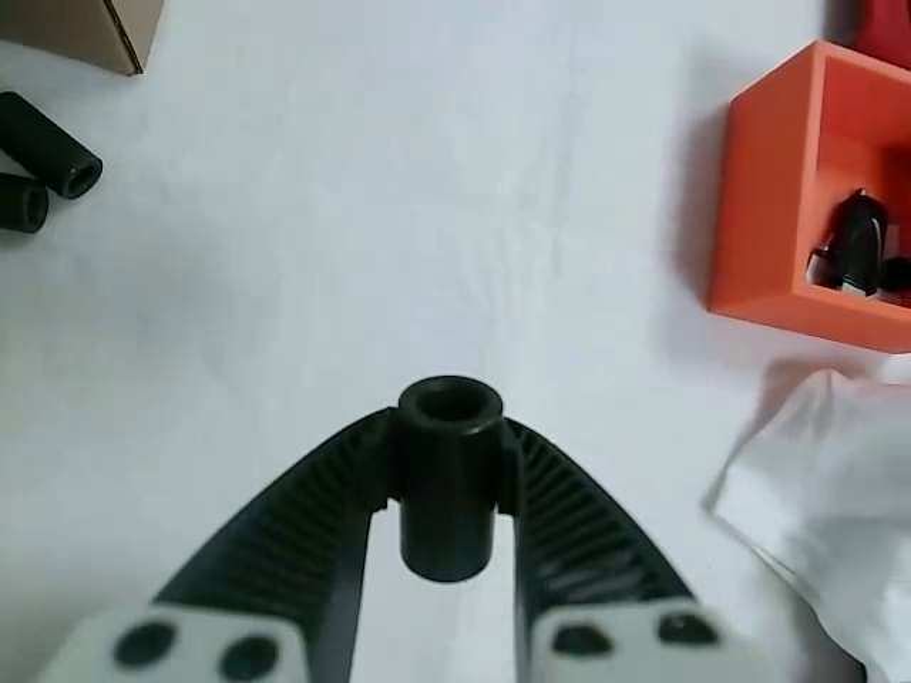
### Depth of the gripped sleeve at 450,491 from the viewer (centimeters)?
12.1 centimeters

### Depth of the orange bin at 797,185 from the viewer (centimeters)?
23.6 centimeters

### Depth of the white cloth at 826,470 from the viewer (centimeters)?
26.1 centimeters

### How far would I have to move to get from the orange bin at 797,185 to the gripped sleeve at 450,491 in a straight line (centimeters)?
18.9 centimeters

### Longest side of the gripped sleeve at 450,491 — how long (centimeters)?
4.3 centimeters

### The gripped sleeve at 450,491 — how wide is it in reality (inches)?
0.9 inches

